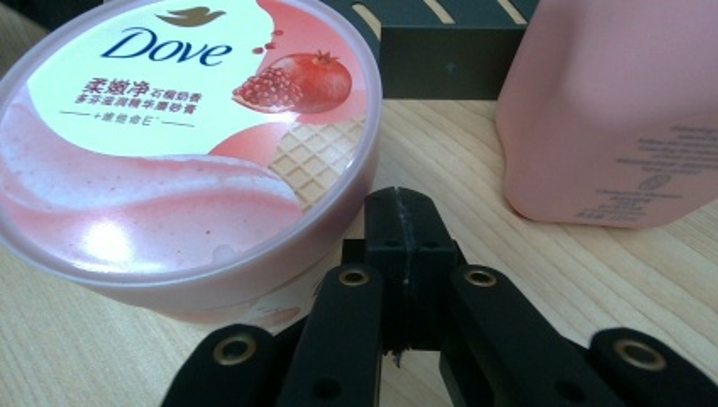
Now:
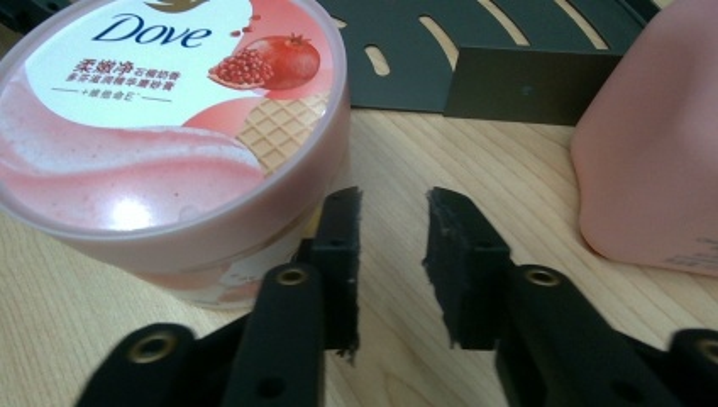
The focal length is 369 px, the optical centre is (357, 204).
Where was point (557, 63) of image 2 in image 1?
[474, 39]
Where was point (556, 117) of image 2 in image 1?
[482, 92]
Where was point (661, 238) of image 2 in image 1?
[569, 194]
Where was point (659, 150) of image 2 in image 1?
[554, 110]
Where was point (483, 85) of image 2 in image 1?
[409, 65]
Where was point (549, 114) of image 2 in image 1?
[475, 90]
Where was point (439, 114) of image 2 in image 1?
hidden
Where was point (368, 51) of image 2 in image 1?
hidden
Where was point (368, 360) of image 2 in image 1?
hidden
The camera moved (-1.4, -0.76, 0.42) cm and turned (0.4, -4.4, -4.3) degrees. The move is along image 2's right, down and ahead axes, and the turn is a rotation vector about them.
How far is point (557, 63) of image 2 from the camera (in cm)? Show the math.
Match in image 1: (474, 39)
Lens distortion: small
Without the rotation = (474, 39) rotated by (-0.4, 4.4, 4.3) degrees = (518, 48)
Disparity in x = 518 − 557 = -39 px
Pixels from centre = 518 − 357 = 161 px
Depth = (focal length × move right − pixels from centre × move ahead) ÷ disparity = (369 × (-1.4) − 161 × 0.42) ÷ (-39) = (-516.6 − 67.62) ÷ (-39) = -584.22 ÷ (-39) = 15.0 cm
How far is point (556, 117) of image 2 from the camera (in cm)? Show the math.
Match in image 1: (482, 92)
Lens distortion: small
Without the rotation = (482, 92) rotated by (-0.4, 4.4, 4.3) degrees = (522, 102)
Disparity in x = 522 − 556 = -34 px
Pixels from centre = 522 − 357 = 165 px
Depth = (focal length × move right − pixels from centre × move ahead) ÷ disparity = (369 × (-1.4) − 165 × 0.42) ÷ (-34) = (-516.6 − 69.3) ÷ (-34) = -585.9 ÷ (-34) = 17.2 cm
